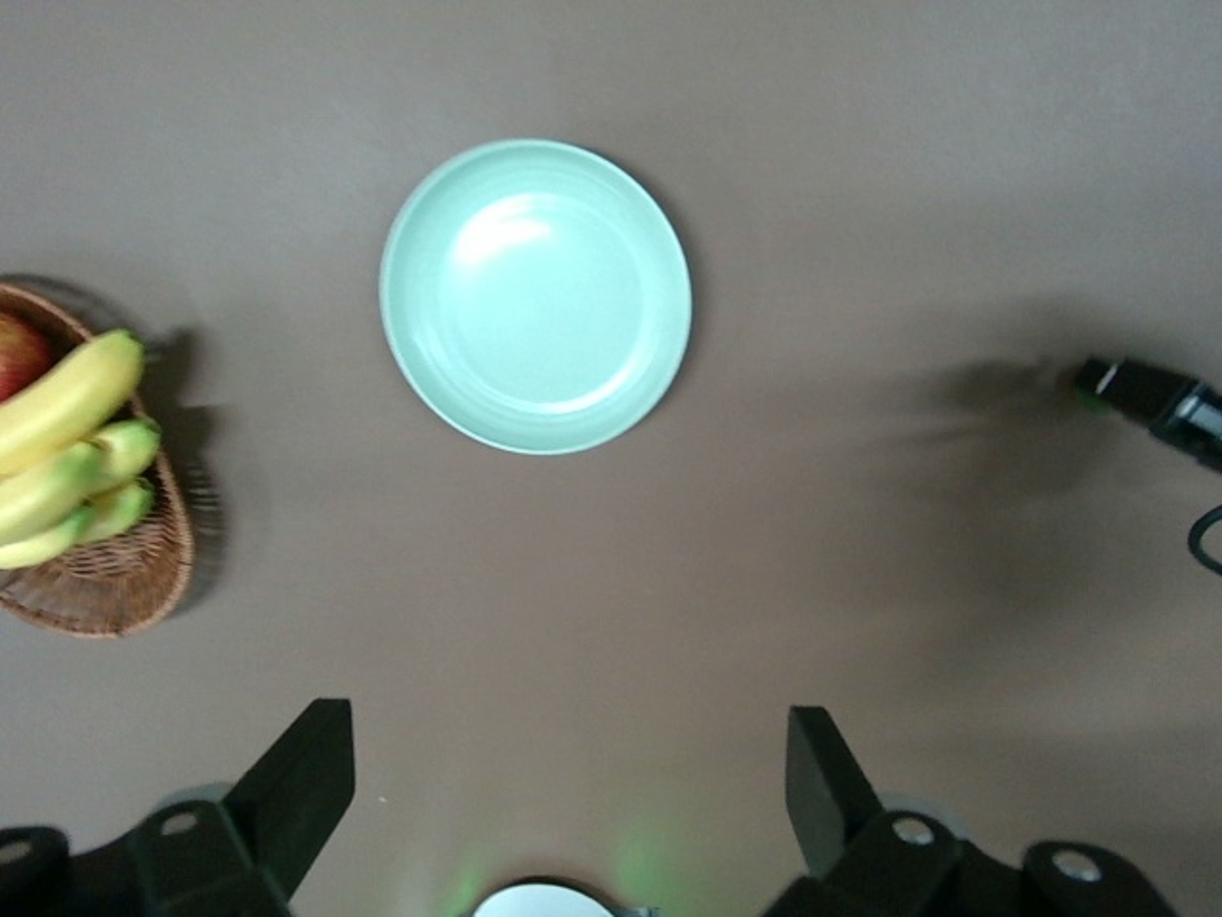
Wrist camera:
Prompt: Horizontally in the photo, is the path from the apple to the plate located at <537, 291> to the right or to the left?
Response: right

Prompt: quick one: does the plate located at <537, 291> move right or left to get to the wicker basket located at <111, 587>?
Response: left

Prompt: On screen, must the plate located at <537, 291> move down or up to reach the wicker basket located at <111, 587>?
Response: down

